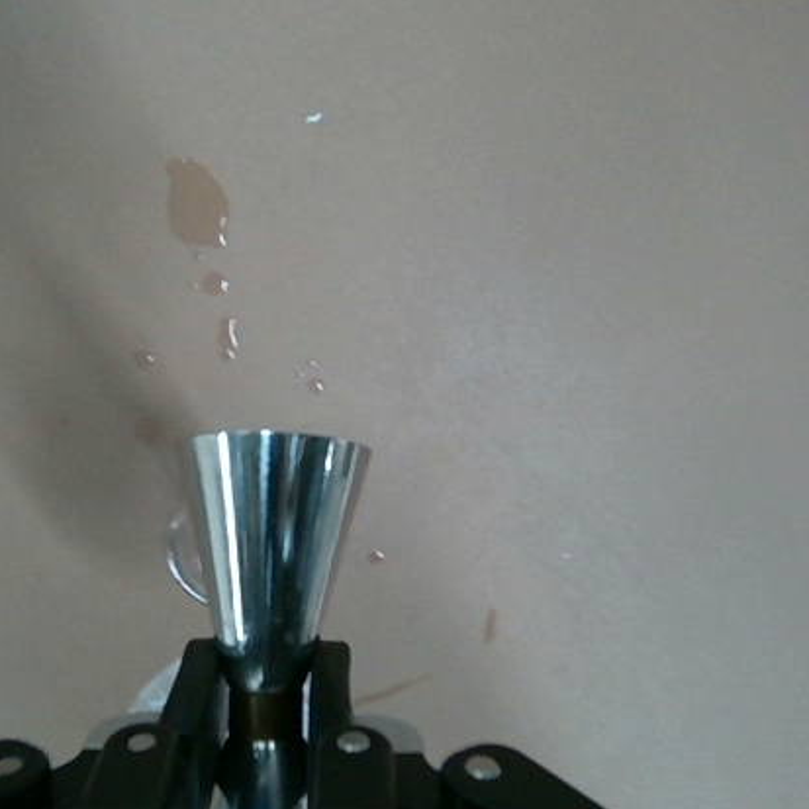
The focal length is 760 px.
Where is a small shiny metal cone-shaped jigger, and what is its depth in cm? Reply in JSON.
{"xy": [271, 494], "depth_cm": 13.8}
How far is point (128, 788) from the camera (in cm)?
10.4
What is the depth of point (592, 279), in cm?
31.6
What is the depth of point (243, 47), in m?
0.277
